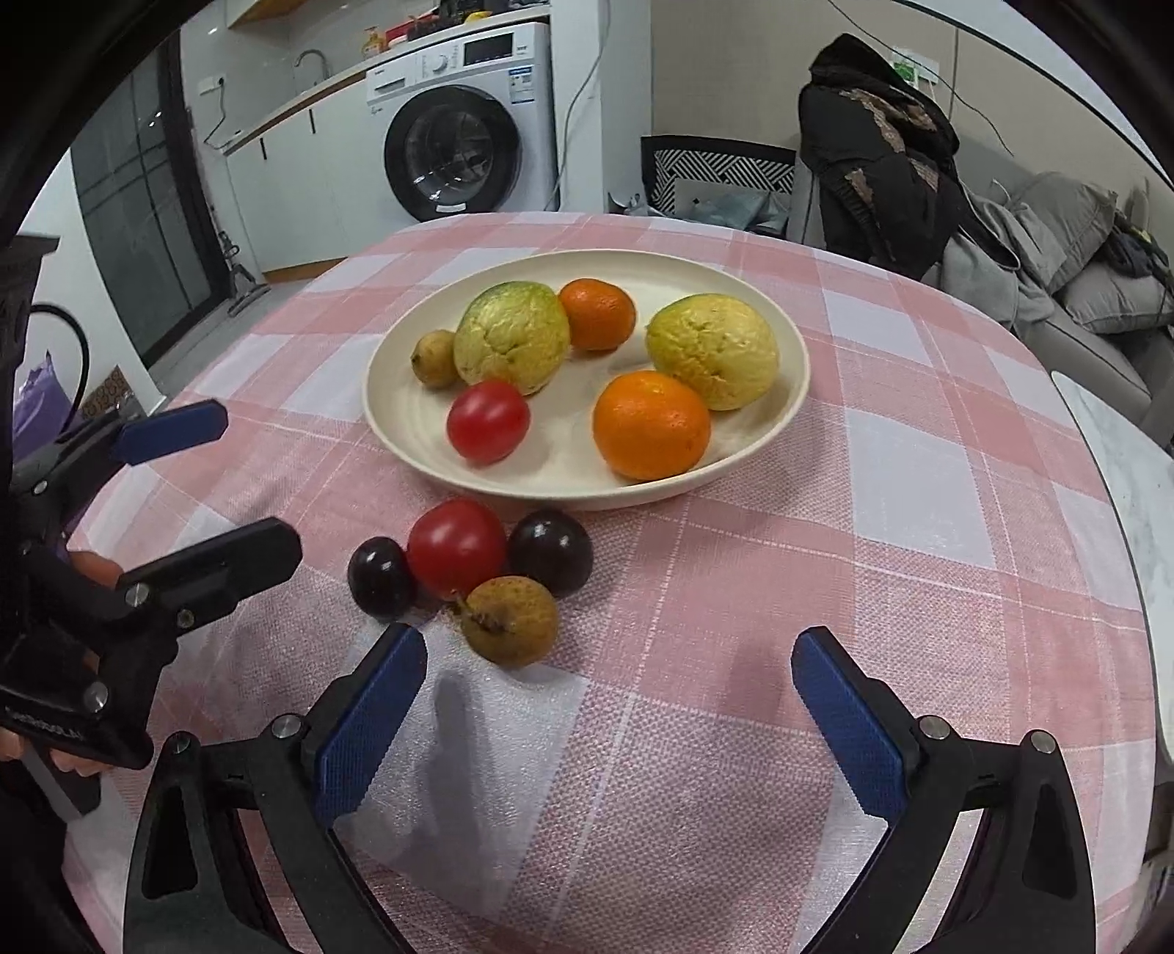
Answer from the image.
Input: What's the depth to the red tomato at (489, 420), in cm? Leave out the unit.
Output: 15
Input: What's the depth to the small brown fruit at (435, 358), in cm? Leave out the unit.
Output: 18
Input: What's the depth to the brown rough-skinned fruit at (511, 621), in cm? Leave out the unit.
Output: 11
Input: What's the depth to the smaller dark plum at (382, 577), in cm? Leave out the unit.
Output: 12
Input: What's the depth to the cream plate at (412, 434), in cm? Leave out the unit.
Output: 17
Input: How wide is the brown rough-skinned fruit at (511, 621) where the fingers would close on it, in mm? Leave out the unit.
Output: 26
